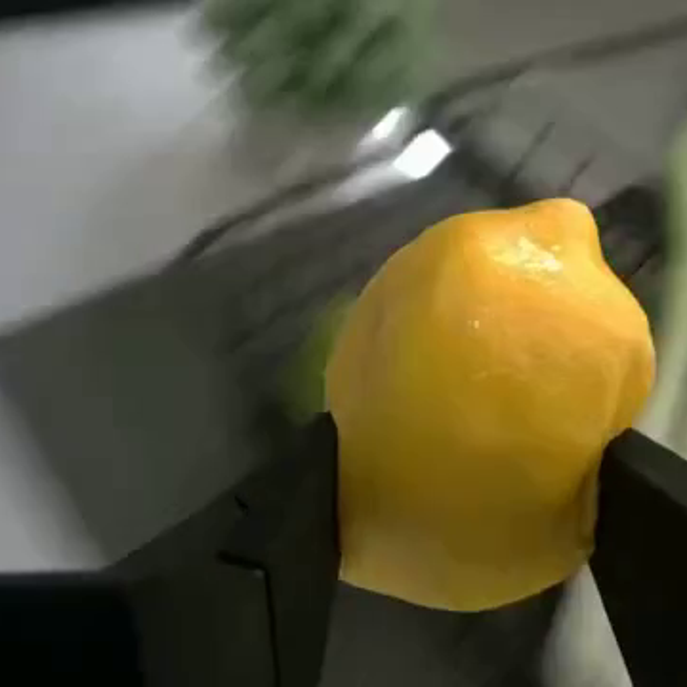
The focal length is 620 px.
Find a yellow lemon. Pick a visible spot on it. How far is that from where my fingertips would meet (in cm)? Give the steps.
Where the fingertips would meet: at (474, 444), depth ≈ 10.9 cm
Yellow lemon: at (489, 399), depth ≈ 8.5 cm
Forward = object depth − fingertip depth = 8.5 − 10.9 = -2.4 cm
Right of the fingertips ≈ 0.0 cm
Down from the fingertips ≈ -1.0 cm
Distance = √(forward² + right² + down²) = √((-2.4)² + 0.0² + (-1.0)²) = 2.6 cm
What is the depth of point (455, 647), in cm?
26.7
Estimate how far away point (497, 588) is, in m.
0.097
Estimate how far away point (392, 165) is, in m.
0.451
